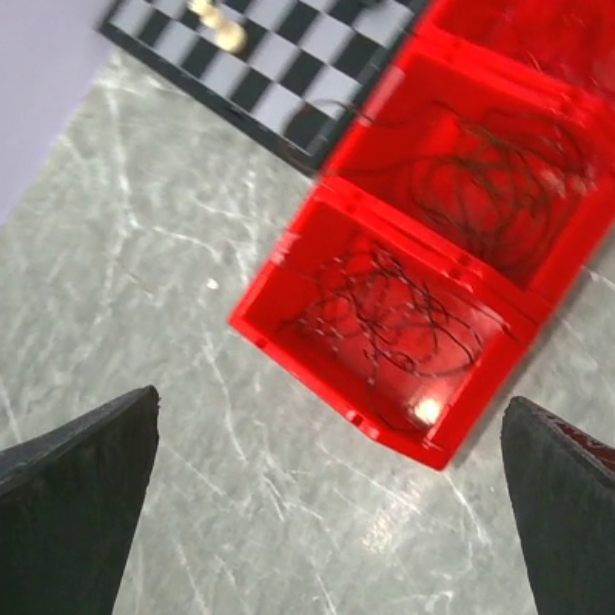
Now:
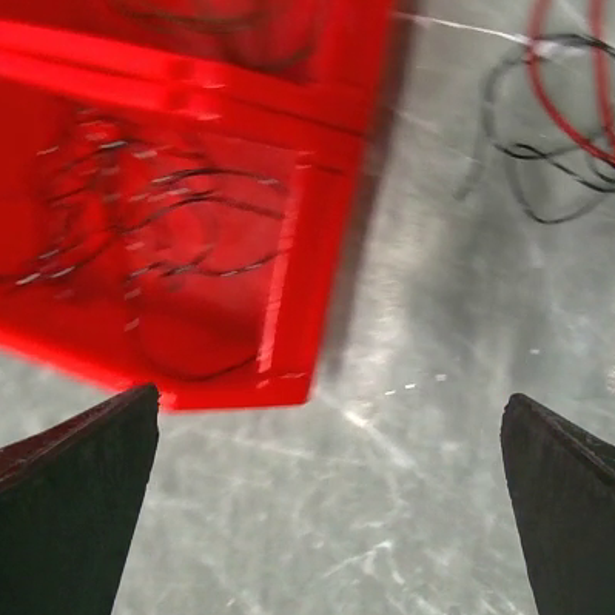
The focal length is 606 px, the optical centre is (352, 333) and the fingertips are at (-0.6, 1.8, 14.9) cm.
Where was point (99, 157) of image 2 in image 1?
[374, 277]
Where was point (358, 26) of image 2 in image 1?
[561, 268]
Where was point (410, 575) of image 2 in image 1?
out of view
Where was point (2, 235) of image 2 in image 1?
[296, 298]
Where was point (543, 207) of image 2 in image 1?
out of view
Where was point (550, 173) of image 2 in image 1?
out of view
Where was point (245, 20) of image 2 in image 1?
[489, 235]
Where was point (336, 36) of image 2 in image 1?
[549, 269]
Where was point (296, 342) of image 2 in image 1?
[455, 431]
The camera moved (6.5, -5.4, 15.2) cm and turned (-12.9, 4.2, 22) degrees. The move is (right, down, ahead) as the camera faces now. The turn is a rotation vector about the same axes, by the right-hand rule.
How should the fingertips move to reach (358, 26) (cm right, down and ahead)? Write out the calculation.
Same point in image 1: (561, 268)
Lens distortion: small
With the camera's turn undone = (561, 268) rotated by (12.9, -4.2, -22) degrees = (458, 60)
Shift in x = 458 - 358 = 100 px
Pixels from centre = 458 - 352 = 106 px
Depth = (focal length · move right - pixels from centre · move ahead) / shift = (606 · 6.5 - 106 · 15.2) / 100 = (3939 - 1611.2) / 100 = 2327.8 / 100 = 23.3 cm
Right of the camera = (x - centre x) · depth / focal length = (358 - 352) · 23.3 / 606 = 0.2 cm
Down from the camera = (y - centre y) · depth / focal length = (26 - 333) · 23.3 / 606 = -11.8 cm
From the fingertips = (right, down, depth) - fingertips = (0.2, -11.8, 23.3) - (-0.6, 1.8, 14.9) = (0.8, -13.6, 8.4) cm
Is that point where the fingertips would close? no
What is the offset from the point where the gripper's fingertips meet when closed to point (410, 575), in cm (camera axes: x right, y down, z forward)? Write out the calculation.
Same point in image 1: out of view, so can't triangulate
Depth ≈ 30.8 cm
Right of the camera = (x - centre x) · depth / focal length = (410 - 352) · 30.8 / 606 = 2.9 cm
Down from the camera = (y - centre y) · depth / focal length = (575 - 333) · 30.8 / 606 = 12.3 cm
From the fingertips = (right, down, depth) - fingertips = (2.9, 12.3, 30.8) - (-0.6, 1.8, 14.9) = (3.5, 10.5, 15.9) cm
Is that point where the fingertips would close? no
